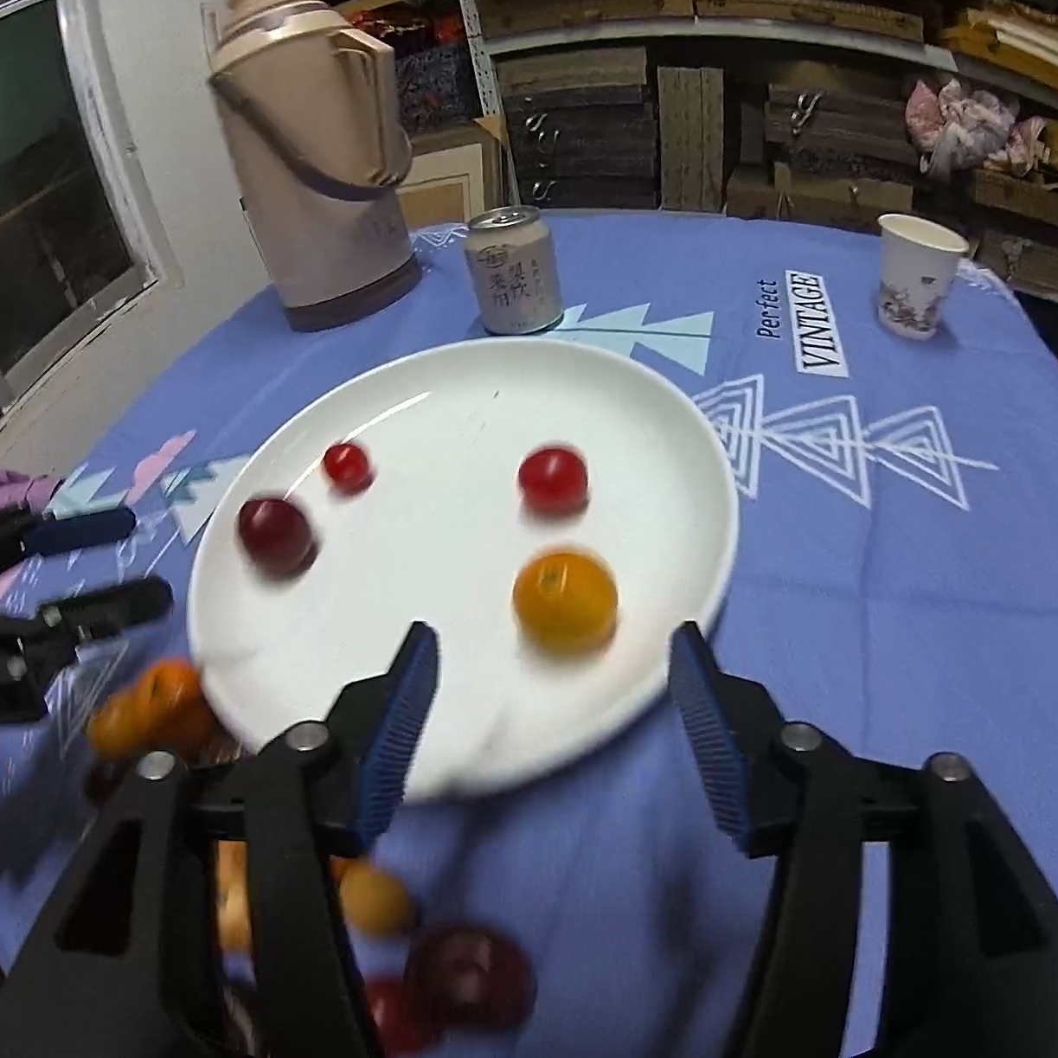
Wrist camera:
> If a plate must go to the right of both the tall beige thermos and the larger red tomato @ (553,479) in the image, which one must it go beside, the tall beige thermos or the larger red tomato @ (553,479)?
The larger red tomato
> Would it be a mistake to describe the paper cup as being to the right of the dark plum in this photo?
No
> Shove the orange @ (566,600) toward the tall beige thermos: does it go left or right in this picture?
Left
> To narrow the gap between the orange @ (566,600) and the small tomato @ (347,464) by nudging only the small tomato @ (347,464), which side of the small tomato @ (347,464) do you touch, right or left, in the camera's view?
Left
> For the orange @ (566,600) and the paper cup to be equally far from the camera by moving only the paper cup, should the paper cup go toward the camera or away from the camera?
Toward the camera
> Which side of the paper cup is the small tomato @ (347,464) on, left or right?
Left
